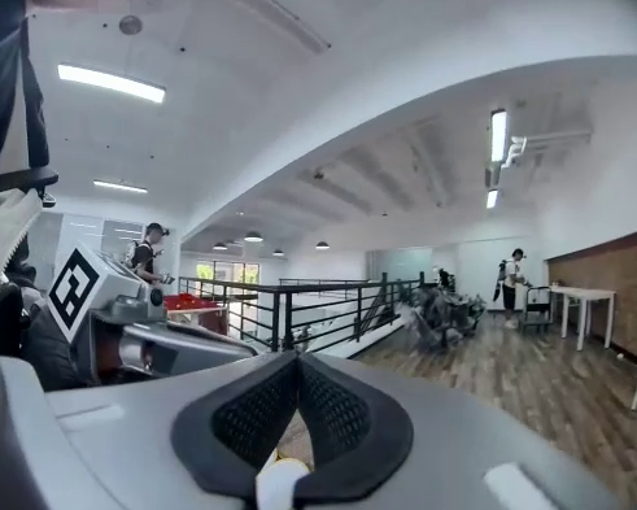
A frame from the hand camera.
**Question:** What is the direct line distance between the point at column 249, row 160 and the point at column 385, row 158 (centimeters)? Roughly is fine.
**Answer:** Around 277 centimeters.

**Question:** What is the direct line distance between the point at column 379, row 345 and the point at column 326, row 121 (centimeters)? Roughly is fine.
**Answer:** Around 312 centimeters.

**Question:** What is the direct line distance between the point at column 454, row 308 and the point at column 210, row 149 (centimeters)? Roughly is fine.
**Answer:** Around 555 centimeters.

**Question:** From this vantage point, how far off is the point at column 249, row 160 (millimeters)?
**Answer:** It's roughly 2397 millimeters from the lens.

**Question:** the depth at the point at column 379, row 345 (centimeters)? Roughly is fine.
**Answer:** Looks like 295 centimeters.

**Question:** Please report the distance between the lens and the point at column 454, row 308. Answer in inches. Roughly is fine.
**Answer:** It's roughly 117 inches from the lens.

